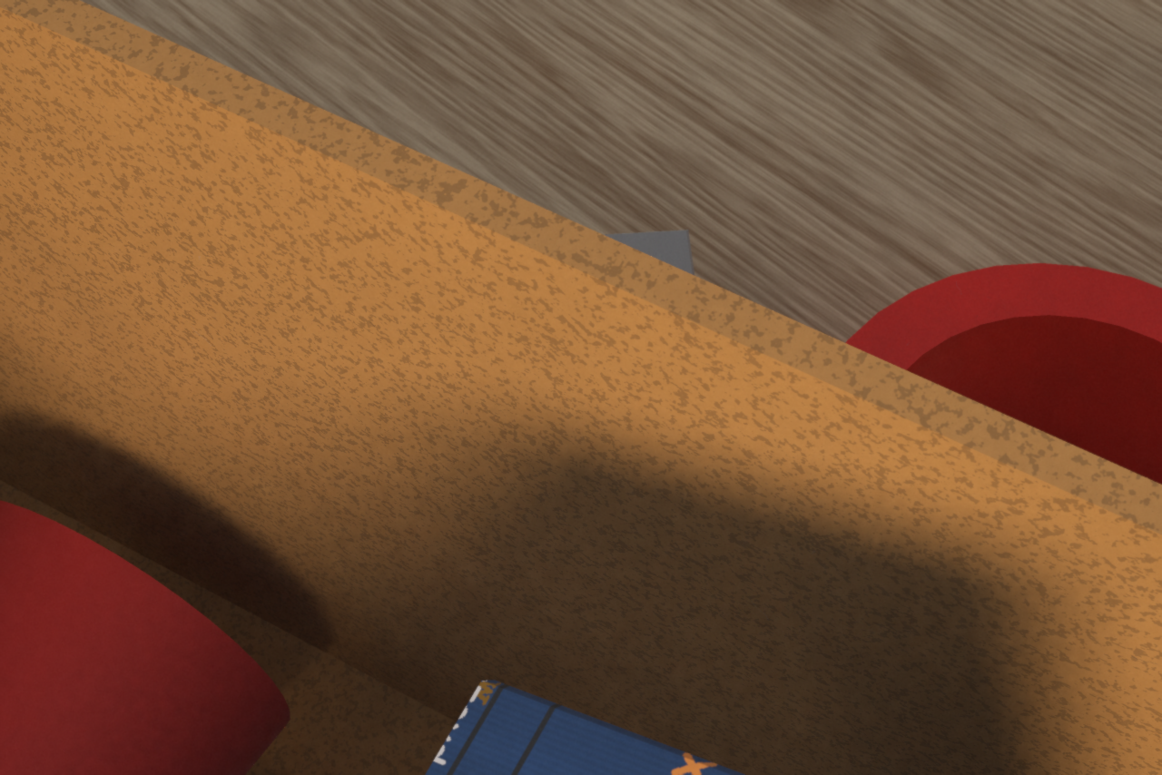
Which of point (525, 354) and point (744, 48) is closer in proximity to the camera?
point (525, 354)

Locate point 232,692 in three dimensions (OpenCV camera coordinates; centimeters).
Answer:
(-5.6, 4.9, 27.8)

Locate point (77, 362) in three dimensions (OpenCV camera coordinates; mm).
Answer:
(-79, -4, 274)

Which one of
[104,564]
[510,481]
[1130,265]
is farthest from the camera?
[1130,265]

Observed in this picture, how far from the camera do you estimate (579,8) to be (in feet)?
1.386

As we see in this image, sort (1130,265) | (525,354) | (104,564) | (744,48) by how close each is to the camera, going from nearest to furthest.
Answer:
1. (525,354)
2. (104,564)
3. (1130,265)
4. (744,48)

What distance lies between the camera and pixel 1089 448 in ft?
1.172

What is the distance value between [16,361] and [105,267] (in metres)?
0.059

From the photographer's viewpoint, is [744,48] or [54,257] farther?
[744,48]

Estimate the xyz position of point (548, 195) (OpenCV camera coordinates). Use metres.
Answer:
(-0.007, -0.044, 0.394)

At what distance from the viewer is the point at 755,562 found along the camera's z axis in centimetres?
21.1

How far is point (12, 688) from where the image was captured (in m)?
0.262

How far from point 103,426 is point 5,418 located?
0.034m

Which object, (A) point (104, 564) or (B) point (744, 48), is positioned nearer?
(A) point (104, 564)

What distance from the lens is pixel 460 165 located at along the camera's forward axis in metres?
0.397

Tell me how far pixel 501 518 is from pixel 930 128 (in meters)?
0.206

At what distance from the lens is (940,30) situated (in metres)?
0.421

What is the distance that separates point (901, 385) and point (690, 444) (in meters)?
0.031

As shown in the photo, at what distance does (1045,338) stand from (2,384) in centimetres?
19.1

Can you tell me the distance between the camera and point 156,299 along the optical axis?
23.8 cm

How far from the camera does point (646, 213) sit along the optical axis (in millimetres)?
392

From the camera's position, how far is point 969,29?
1.383 ft

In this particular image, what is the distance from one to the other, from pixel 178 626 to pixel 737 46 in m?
0.214
